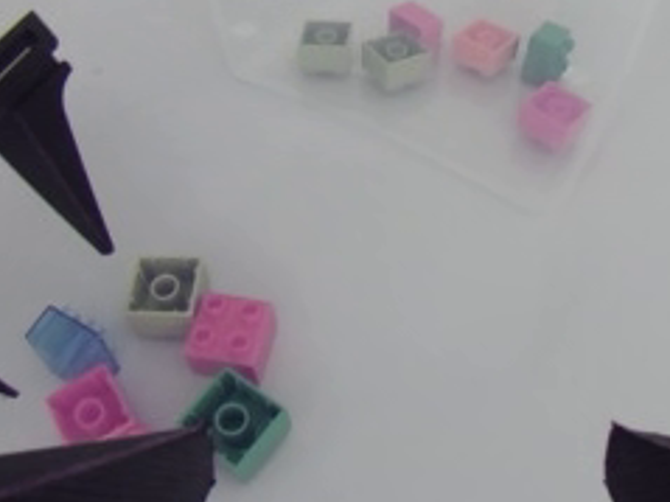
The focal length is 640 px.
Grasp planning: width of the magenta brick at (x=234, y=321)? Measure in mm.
36 millimeters
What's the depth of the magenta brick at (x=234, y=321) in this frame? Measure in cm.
26 centimeters
